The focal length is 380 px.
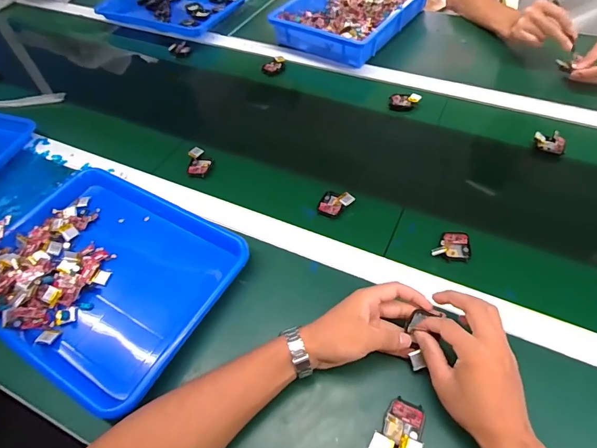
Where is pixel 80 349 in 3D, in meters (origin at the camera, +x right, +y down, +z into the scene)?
(-0.264, 0.152, 0.481)

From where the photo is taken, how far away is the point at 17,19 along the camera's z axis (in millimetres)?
1108

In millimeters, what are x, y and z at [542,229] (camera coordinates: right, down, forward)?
(704, 15, 1067)

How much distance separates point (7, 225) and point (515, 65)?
3.171 feet

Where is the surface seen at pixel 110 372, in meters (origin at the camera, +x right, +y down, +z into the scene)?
(-0.218, 0.172, 0.460)

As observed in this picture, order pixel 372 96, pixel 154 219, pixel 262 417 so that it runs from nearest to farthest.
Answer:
pixel 262 417 < pixel 154 219 < pixel 372 96

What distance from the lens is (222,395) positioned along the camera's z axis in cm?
37.6

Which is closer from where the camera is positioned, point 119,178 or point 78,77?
point 119,178

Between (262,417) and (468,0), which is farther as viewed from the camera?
(468,0)

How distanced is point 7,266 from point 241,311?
31.5cm

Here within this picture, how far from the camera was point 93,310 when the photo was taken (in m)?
0.507

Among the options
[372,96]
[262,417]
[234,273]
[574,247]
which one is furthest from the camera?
[574,247]

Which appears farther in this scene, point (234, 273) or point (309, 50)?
point (309, 50)

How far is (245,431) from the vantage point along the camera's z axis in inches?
15.90

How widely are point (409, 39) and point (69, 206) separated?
0.753 metres

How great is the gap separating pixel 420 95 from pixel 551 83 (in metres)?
0.302

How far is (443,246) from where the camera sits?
50.6 centimetres

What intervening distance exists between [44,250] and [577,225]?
1.197 metres

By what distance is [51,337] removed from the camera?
1.571 feet

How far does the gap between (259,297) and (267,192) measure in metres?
0.260

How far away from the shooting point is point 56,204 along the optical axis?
1.946 ft

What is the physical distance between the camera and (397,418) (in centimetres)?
39.5

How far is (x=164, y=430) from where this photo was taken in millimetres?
358
